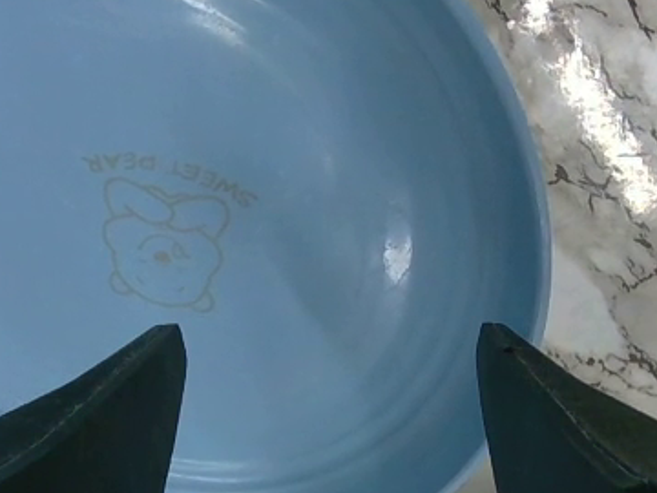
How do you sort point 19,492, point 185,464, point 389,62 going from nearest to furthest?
point 19,492, point 389,62, point 185,464

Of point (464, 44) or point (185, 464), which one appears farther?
point (185, 464)

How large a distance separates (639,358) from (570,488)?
0.465ft

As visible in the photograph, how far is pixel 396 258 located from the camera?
18.4 centimetres

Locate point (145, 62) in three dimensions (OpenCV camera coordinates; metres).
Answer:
(-0.044, -0.044, 0.174)

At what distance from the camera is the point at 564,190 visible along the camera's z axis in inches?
7.48

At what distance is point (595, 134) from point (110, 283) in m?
0.137

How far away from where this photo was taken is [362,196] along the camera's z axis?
17.9 centimetres

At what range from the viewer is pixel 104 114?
180mm

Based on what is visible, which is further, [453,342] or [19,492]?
[453,342]

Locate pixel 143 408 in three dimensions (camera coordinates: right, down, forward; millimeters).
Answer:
(-31, 27, 123)

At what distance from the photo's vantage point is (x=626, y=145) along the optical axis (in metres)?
0.183

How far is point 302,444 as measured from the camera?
21.2 centimetres

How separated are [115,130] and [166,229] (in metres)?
0.028

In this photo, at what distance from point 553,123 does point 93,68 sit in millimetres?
116

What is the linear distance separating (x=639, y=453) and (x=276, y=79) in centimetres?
12.1

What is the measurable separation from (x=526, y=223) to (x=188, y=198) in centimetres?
8.5

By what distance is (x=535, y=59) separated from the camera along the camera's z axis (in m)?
0.176

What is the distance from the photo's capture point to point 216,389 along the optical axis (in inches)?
8.30

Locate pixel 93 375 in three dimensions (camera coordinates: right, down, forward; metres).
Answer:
(-0.038, 0.021, 0.117)

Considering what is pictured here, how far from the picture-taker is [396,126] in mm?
169

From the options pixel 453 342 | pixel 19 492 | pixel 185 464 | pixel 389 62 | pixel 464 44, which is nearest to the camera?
pixel 19 492

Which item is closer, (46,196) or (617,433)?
(617,433)
